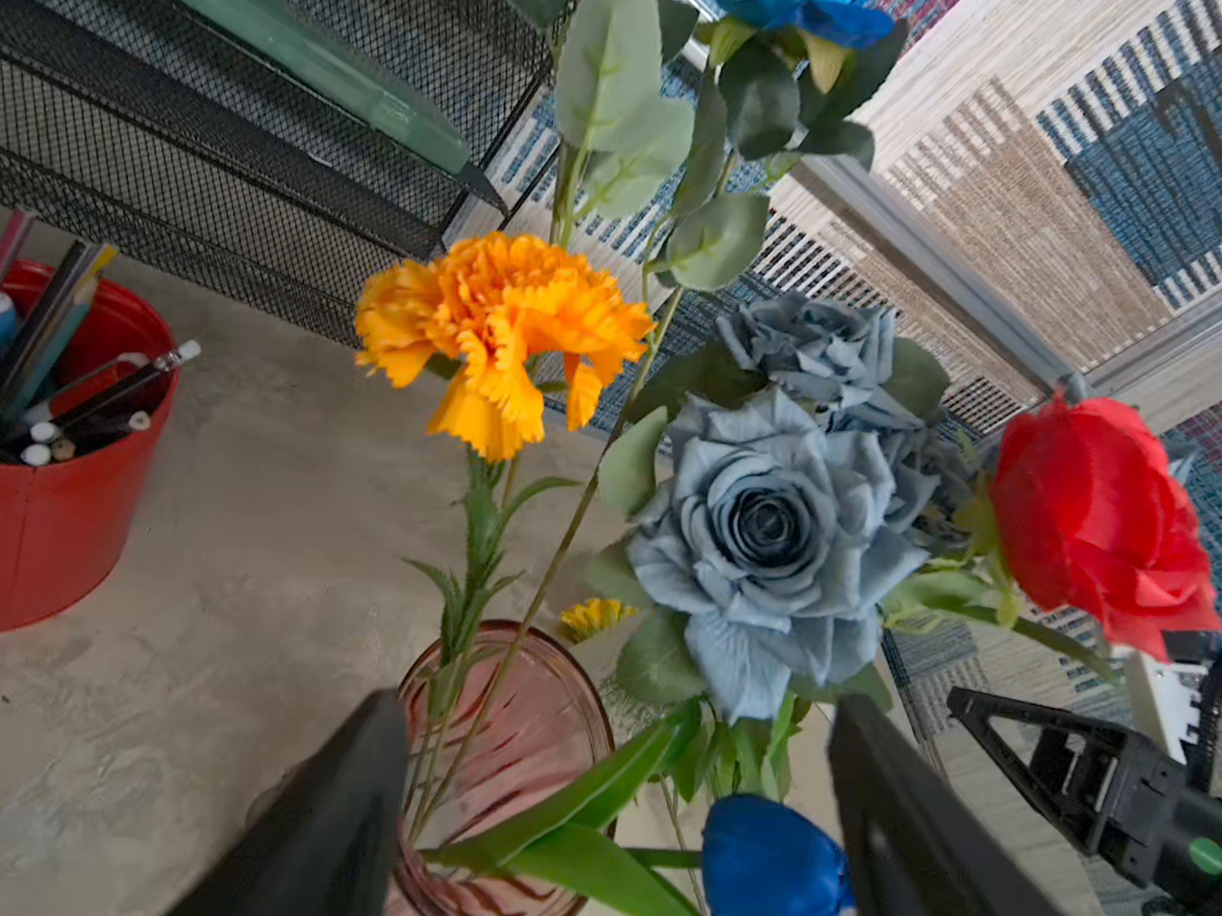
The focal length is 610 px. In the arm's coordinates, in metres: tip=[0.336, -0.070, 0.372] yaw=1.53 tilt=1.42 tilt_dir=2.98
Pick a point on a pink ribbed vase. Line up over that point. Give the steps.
Pink ribbed vase: pixel (510, 745)
Spot straight below the gripper: below the picture
Gap right in the picture ≈ 0.065 m
Gap up in the picture ≈ 0.073 m
Picture right, in the arm's axes = (cos(yaw), sin(yaw)) = (cos(1.53), sin(1.53)) = (0.041, 0.999)
Picture up, in the arm's axes = (-sin(yaw), cos(yaw)) = (-0.999, 0.041)
Move = gap right * picture right + gap up * picture up = 0.065 * (0.041, 0.999) + 0.073 * (-0.999, 0.041) = (-0.070, 0.068) m
Goal = tip + move = (0.336, -0.070) + (-0.070, 0.068) = (0.266, -0.002) m
Distance to move = sqrt((-0.070)^2 + 0.068^2) = 0.098 m
Lined up before moving (within 0.02 m)? 0.098 >= 0.02, so no
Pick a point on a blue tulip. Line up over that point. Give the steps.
Blue tulip: pixel (777, 869)
Spot straight below the gripper: below the picture
Gap right in the picture ≈ 0.099 m
Gap up in the picture ≈ 0.013 m
Picture right, in the arm's axes = (cos(yaw), sin(yaw)) = (cos(1.53), sin(1.53)) = (0.041, 0.999)
Picture up, in the arm's axes = (-sin(yaw), cos(yaw)) = (-0.999, 0.041)
Move = gap right * picture right + gap up * picture up = 0.099 * (0.041, 0.999) + 0.013 * (-0.999, 0.041) = (-0.009, 0.099) m
Goal = tip + move = (0.336, -0.070) + (-0.009, 0.099) = (0.327, 0.029) m
Distance to move = sqrt((-0.009)^2 + 0.099^2) = 0.099 m
Lined up before moving (within 0.02 m)? 0.099 >= 0.02, so no
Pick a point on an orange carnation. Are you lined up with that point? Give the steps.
Orange carnation: pixel (503, 332)
Spot straight below the gripper: below the picture
Gap right in the picture ≈ -0.038 m
Gap up in the picture ≈ 0.071 m
Picture right, in the arm's axes = (cos(yaw), sin(yaw)) = (cos(1.53), sin(1.53)) = (0.041, 0.999)
Picture up, in the arm's axes = (-sin(yaw), cos(yaw)) = (-0.999, 0.041)
Move = gap right * picture right + gap up * picture up = -0.038 * (0.041, 0.999) + 0.071 * (-0.999, 0.041) = (-0.072, -0.035) m
Goal = tip + move = (0.336, -0.070) + (-0.072, -0.035) = (0.264, -0.105) m
Distance to move = sqrt((-0.072)^2 + (-0.035)^2) = 0.080 m
Lined up (within 0.02 m)? 0.080 >= 0.02, so no
